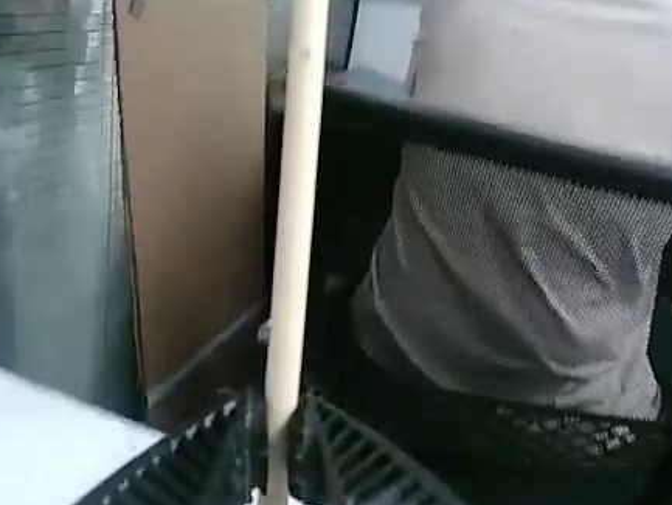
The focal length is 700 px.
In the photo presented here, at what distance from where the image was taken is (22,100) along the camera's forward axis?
3.315 feet

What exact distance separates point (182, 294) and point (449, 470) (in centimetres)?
81.2

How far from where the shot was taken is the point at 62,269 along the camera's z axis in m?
1.149

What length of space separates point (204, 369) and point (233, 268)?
0.771 feet

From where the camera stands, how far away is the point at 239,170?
146.7 centimetres

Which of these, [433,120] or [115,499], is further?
[433,120]

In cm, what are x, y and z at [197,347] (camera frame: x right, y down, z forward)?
(-29.8, 20.4, 149.0)

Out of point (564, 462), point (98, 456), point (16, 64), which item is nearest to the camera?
point (98, 456)

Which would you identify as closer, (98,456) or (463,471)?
(98,456)

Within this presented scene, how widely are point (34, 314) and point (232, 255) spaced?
19.64 inches

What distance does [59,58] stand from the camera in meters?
1.058

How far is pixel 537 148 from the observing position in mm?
540

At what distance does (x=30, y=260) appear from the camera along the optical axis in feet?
3.547

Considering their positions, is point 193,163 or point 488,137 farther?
point 193,163

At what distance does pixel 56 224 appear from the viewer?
1.118m

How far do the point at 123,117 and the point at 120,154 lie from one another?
3.99 inches

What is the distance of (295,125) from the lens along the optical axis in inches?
5.39

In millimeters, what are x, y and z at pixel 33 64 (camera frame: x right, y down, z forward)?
(-435, -269, 1015)

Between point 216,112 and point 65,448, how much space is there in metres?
0.964

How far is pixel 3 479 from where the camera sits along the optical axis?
0.428 metres

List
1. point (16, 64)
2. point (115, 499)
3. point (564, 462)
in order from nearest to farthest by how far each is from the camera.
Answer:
point (115, 499)
point (564, 462)
point (16, 64)

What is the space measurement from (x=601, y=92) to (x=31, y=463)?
23.08 inches

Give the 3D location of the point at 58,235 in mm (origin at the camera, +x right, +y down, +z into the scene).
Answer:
(-450, -28, 1127)
